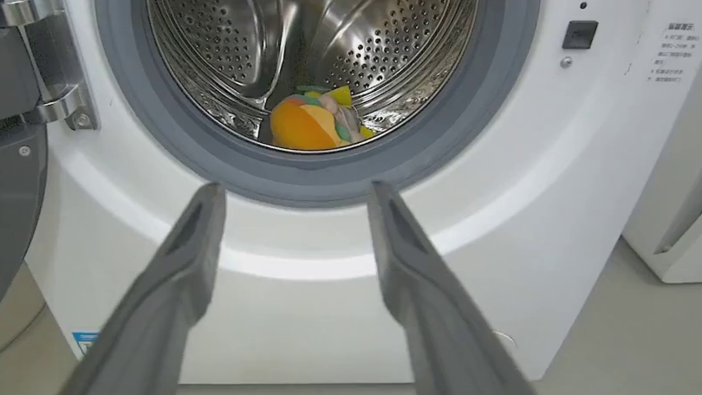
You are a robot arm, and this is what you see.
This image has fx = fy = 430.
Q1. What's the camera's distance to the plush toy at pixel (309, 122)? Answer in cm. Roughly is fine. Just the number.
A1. 54

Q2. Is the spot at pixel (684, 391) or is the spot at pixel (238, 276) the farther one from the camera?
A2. spot at pixel (684, 391)

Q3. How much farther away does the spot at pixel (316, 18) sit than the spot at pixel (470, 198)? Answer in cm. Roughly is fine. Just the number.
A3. 24

